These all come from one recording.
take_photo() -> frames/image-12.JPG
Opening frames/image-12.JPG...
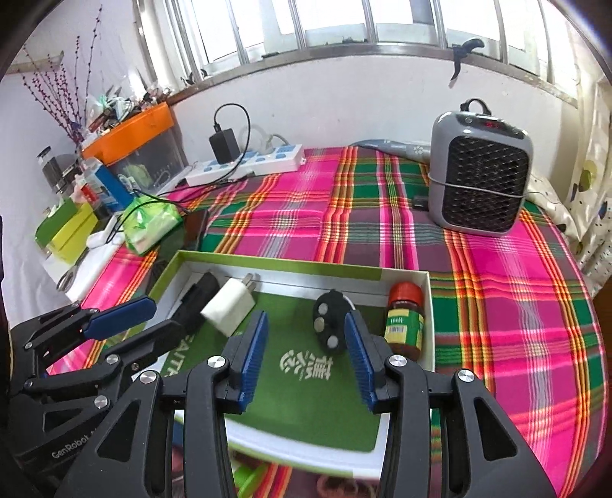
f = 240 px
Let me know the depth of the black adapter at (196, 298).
19.5 cm.

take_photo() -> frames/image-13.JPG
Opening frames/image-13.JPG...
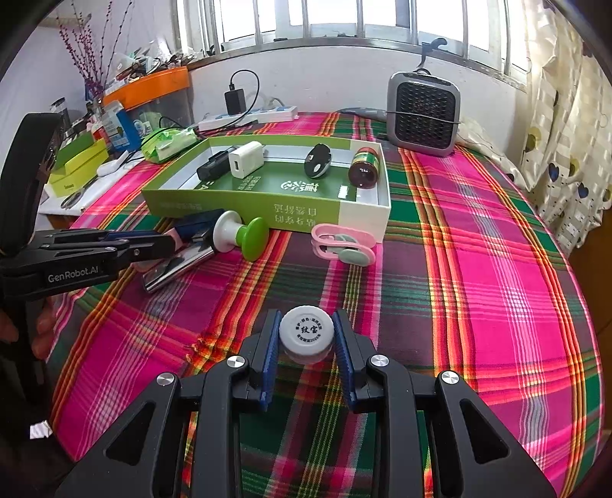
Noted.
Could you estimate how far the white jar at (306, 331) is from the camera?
10.8 cm.

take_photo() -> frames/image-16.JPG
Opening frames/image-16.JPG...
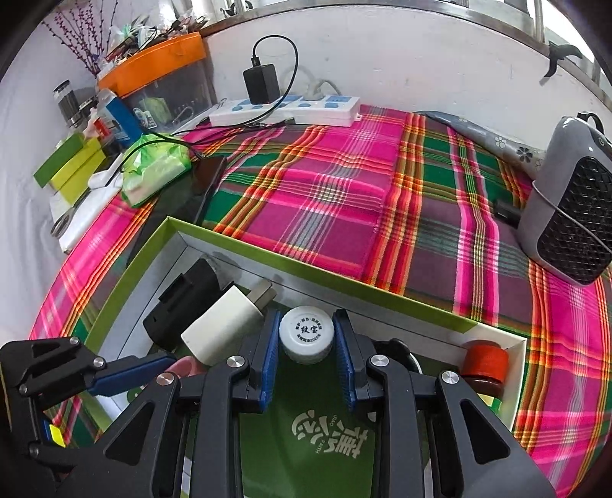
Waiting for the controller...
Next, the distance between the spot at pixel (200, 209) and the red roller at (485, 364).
24.5 cm.

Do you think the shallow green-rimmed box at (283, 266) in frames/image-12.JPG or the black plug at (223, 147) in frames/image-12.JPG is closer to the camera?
The shallow green-rimmed box.

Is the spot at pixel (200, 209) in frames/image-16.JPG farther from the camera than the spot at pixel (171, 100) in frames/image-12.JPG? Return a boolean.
False

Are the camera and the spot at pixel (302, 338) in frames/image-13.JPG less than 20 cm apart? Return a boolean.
True

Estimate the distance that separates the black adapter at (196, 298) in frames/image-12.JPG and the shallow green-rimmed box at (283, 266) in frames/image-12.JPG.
8.5 cm.

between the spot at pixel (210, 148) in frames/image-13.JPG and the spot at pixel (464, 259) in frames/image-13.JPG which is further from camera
The spot at pixel (210, 148) in frames/image-13.JPG.

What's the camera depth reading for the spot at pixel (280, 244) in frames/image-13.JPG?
19.1 cm.

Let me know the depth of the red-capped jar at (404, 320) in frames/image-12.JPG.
14.5 cm.

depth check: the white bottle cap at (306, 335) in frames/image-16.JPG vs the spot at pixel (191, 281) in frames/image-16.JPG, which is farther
The spot at pixel (191, 281) in frames/image-16.JPG.

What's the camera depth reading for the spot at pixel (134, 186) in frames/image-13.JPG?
32.1 cm.

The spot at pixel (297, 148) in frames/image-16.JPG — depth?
25.7 cm.

